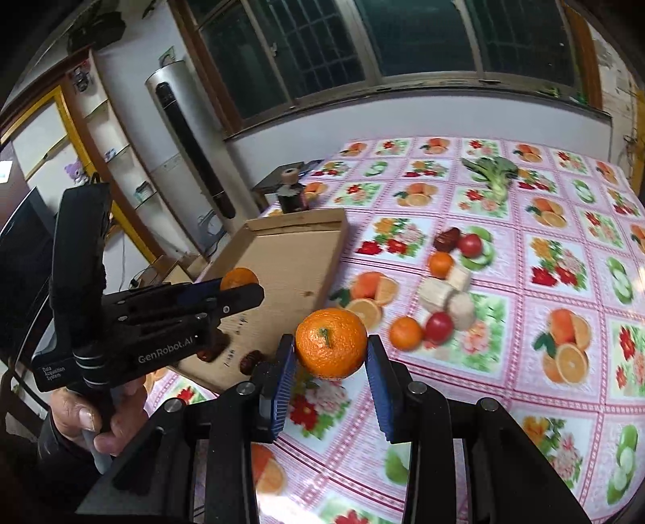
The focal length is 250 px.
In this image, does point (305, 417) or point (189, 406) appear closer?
point (189, 406)

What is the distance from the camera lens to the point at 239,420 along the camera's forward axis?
0.063 metres

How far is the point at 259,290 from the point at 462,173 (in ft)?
1.533

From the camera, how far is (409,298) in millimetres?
273

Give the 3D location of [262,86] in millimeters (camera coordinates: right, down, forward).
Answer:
(-509, -1464, 1443)

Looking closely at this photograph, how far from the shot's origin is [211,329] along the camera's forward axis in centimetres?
12.4

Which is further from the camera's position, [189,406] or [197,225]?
[197,225]

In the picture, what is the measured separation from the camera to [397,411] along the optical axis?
0.230ft

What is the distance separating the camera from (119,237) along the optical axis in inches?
57.39

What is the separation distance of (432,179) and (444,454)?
495 millimetres

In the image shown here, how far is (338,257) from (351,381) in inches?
6.59

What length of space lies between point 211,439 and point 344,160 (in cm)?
68.9

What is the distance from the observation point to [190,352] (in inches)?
4.46

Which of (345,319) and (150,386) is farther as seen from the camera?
(150,386)

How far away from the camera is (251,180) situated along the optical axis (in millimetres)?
2132

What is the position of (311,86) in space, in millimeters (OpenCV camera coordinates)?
(-122, -1362, 1380)

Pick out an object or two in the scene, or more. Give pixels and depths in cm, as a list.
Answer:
- tray (290,266): 37.2 cm

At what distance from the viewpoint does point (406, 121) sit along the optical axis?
1132 millimetres
